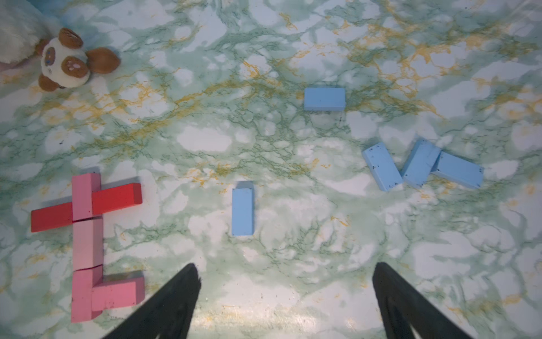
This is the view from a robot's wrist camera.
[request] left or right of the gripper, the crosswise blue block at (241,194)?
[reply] left
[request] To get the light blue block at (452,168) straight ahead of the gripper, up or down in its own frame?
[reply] down
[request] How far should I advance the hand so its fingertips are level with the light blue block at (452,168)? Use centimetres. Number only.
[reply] 17.8
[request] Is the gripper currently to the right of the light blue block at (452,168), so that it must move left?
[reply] No
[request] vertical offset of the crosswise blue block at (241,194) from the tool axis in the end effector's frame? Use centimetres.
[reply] down by 6.5
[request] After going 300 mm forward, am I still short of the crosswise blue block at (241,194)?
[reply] No
